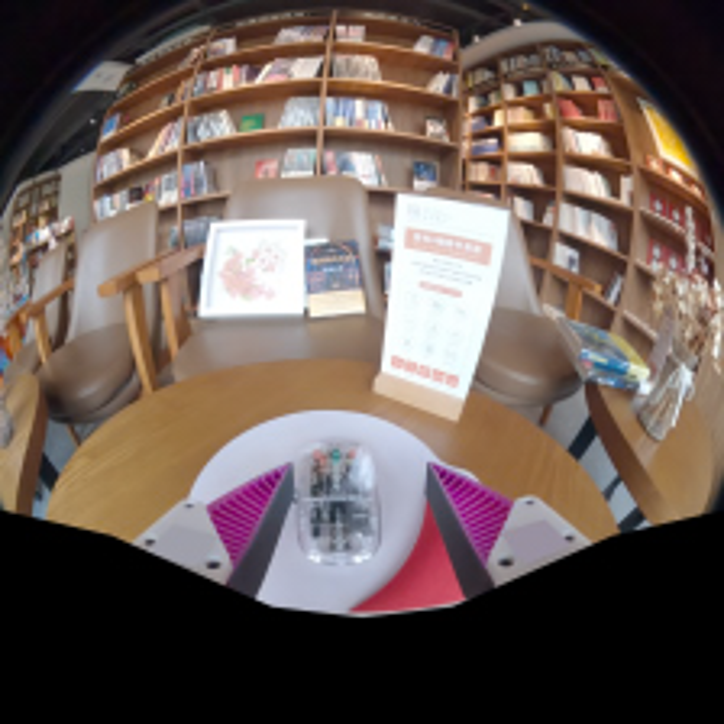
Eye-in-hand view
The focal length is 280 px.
What's the spatial distance between the spot at pixel 266,179 and the spot at pixel 218,528 (cm)?
Answer:
96.7 cm
Check if the spot at pixel 156,512 is closer to camera than the spot at pixel 279,256.
Answer:
yep
Tell me: the spot at pixel 402,444 or the spot at pixel 218,528, which is nearer the camera?
Answer:
the spot at pixel 218,528
Estimate the true distance between the spot at pixel 195,547 and the spot at pixel 402,444. (Unit: cm)
Answer:
21.7 cm
Give an estimate of the distance between the spot at pixel 156,512 and the spot at pixel 318,557. (Unit: cm)
Answer:
15.0 cm
What distance is the spot at pixel 318,557 from the camera at (cm)?
Answer:
14.6 cm
I'd like the distance from the camera to the spot at pixel 266,179. (Unit: cm)
Answer:
74.4 cm
